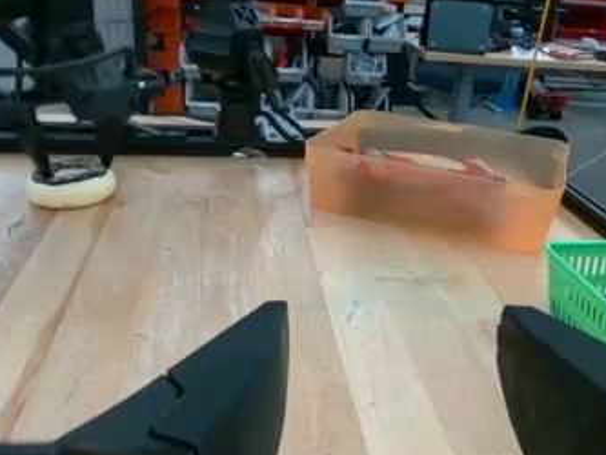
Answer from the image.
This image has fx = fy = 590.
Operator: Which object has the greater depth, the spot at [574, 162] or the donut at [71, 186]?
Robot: spot at [574, 162]
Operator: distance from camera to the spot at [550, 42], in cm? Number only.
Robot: 265.2
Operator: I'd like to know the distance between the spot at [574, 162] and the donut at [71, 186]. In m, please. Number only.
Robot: 3.256
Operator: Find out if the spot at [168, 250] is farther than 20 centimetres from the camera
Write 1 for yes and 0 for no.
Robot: 1
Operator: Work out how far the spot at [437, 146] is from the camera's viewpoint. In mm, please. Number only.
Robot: 727
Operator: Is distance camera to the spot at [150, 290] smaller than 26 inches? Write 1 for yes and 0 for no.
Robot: 1
